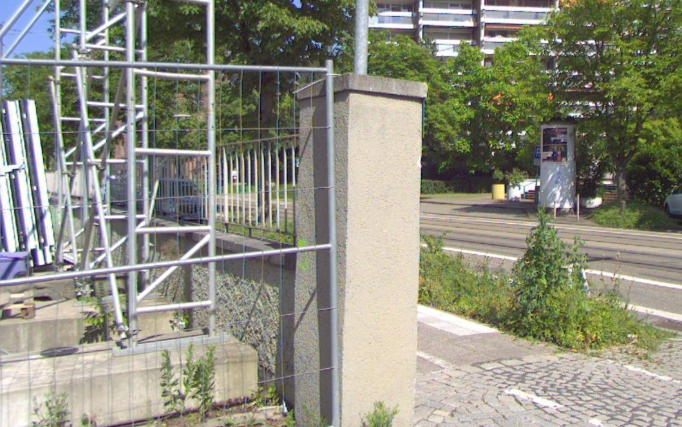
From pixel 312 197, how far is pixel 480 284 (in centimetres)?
532

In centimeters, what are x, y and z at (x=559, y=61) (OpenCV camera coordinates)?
(947, -632, 2672)

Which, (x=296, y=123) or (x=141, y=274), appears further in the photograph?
(x=141, y=274)

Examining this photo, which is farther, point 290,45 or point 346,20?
point 290,45

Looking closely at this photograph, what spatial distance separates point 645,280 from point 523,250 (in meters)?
4.18

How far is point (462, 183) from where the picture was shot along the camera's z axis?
51.6 m

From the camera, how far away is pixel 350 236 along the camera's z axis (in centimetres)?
329

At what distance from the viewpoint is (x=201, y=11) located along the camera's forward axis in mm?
4309

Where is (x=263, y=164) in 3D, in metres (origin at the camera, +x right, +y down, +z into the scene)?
(-0.57, -0.34, 4.70)

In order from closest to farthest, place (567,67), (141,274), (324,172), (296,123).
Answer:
(324,172) < (296,123) < (141,274) < (567,67)

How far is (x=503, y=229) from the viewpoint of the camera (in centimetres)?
1777

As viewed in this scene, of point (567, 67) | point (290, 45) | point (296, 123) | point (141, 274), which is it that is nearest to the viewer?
point (296, 123)

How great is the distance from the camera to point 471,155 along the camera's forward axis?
167 ft

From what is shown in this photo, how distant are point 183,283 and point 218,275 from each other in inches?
41.8

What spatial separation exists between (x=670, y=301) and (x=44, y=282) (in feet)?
25.6

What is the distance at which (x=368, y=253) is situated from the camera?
335 centimetres

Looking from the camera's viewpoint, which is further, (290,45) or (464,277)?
(290,45)

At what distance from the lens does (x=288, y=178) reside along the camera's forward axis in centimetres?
373

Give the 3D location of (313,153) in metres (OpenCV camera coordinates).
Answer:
(-0.14, -0.31, 3.45)

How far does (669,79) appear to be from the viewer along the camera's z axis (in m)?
22.1

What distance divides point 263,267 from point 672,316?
590 cm

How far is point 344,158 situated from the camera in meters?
3.25

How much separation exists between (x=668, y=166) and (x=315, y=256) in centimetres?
2922
